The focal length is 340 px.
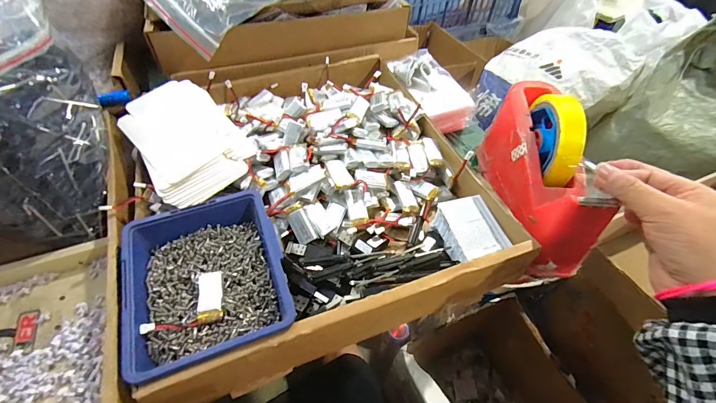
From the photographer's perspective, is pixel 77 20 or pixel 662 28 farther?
pixel 662 28

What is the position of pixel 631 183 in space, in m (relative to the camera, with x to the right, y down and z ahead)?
(0.204, -0.014, 0.257)

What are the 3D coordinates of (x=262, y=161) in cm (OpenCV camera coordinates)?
(-10.9, -4.5, 39.1)

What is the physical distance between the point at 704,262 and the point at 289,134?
0.370 m

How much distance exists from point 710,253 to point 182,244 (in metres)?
0.398

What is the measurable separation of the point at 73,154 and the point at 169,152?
0.263 ft

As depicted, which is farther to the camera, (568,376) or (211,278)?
(568,376)

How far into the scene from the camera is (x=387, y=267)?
0.324 meters

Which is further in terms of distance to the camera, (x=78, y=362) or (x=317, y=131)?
(x=317, y=131)

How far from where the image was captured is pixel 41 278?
1.082 feet

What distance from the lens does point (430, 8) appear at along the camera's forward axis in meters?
1.333

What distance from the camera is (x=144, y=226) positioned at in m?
0.307

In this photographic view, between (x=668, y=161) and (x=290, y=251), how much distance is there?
110.4 cm

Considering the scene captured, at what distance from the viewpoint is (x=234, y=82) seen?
1.539ft

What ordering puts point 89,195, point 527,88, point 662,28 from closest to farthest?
point 89,195, point 527,88, point 662,28

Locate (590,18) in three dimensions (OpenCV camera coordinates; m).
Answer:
(0.876, -0.692, 1.299)

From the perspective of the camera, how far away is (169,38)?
462 millimetres

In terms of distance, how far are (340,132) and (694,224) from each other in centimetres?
30.9

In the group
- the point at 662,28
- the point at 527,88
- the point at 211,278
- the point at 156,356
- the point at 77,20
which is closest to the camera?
the point at 156,356

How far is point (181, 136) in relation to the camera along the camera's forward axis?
378 mm

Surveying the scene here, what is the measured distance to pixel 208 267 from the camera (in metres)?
0.316

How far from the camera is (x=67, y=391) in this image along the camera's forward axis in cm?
27.0

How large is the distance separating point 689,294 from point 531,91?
9.81 inches
